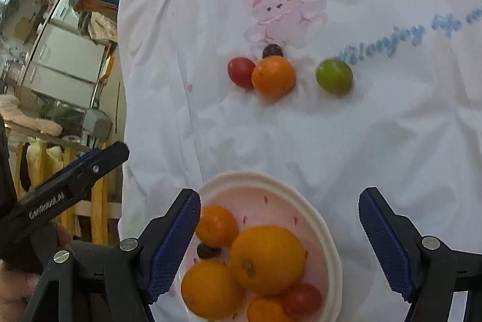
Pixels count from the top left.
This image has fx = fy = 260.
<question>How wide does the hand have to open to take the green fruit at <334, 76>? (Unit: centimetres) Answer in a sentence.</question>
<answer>The true width of the green fruit at <334, 76> is 3.3 cm.</answer>
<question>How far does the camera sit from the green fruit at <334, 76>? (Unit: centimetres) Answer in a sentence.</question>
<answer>The camera sees the green fruit at <334, 76> at a depth of 21.7 cm.</answer>
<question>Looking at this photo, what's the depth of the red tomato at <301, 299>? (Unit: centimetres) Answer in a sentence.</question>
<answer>The depth of the red tomato at <301, 299> is 16.8 cm.</answer>
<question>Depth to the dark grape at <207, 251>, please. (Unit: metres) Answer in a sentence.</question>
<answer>The dark grape at <207, 251> appears at a camera distance of 0.240 m.</answer>
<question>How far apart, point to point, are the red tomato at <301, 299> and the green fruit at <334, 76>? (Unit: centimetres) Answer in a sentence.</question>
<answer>As the crow flies, the red tomato at <301, 299> to the green fruit at <334, 76> is 18.5 cm.</answer>
